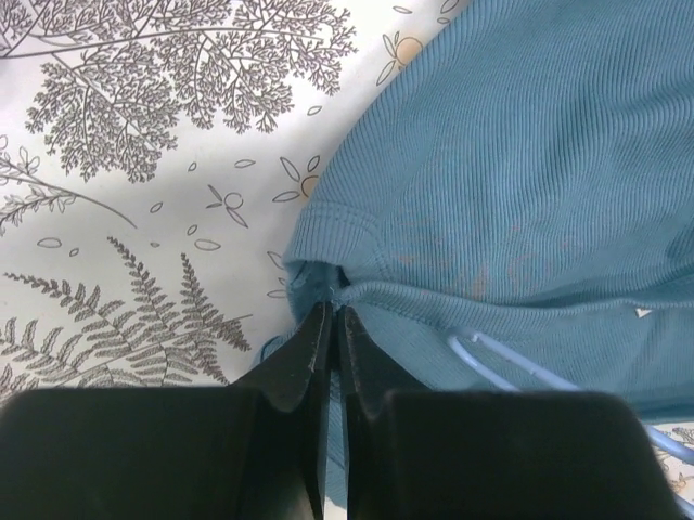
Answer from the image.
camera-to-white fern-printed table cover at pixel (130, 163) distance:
15.7 cm
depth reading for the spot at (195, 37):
14.7 cm
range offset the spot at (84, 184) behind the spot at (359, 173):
2.1 cm
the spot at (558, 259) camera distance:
16.7 cm
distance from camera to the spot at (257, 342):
18.3 cm
